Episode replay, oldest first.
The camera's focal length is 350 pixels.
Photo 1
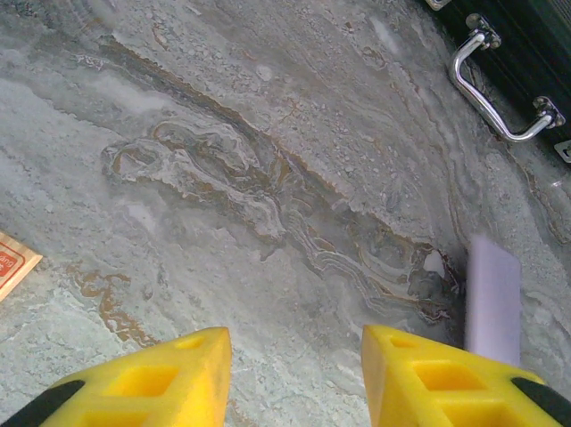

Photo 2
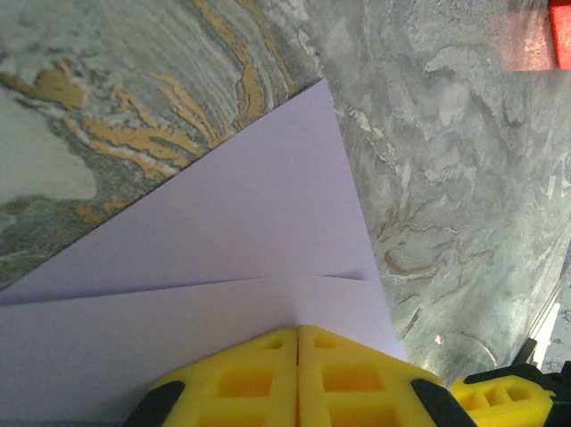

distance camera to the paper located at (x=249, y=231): 7.3 centimetres
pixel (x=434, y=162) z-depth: 12.7 centimetres
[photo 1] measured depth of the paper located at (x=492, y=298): 27.5 centimetres
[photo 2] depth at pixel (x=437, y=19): 10.5 centimetres
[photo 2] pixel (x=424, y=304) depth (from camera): 15.5 centimetres
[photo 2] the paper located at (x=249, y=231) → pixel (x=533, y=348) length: 50.2 centimetres
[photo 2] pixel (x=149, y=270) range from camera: 6.0 centimetres
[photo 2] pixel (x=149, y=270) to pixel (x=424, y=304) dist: 13.1 centimetres
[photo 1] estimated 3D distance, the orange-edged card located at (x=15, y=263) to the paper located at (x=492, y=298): 30.9 centimetres
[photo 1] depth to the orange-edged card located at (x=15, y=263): 14.8 centimetres
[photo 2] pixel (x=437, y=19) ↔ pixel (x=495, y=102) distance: 7.0 centimetres
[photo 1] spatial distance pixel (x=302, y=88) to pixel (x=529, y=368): 28.8 centimetres
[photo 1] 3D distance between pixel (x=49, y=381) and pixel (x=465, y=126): 32.8 centimetres
